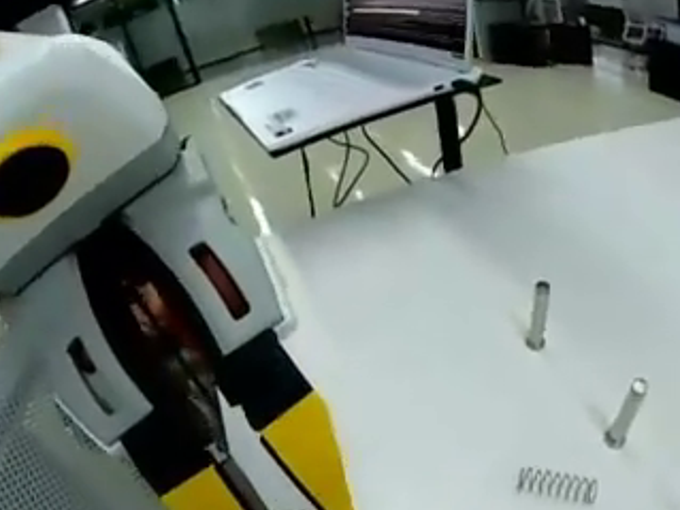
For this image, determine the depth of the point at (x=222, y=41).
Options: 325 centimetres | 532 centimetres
532 centimetres
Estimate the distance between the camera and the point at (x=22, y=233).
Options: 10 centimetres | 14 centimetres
10 centimetres
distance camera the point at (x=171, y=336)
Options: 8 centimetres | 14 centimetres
14 centimetres
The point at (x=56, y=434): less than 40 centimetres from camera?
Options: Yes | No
Yes
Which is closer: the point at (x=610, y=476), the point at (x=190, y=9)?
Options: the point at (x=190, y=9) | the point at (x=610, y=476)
the point at (x=610, y=476)
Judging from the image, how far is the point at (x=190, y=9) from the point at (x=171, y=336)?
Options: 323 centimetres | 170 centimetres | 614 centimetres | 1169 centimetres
614 centimetres
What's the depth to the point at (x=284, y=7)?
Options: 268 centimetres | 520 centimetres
520 centimetres
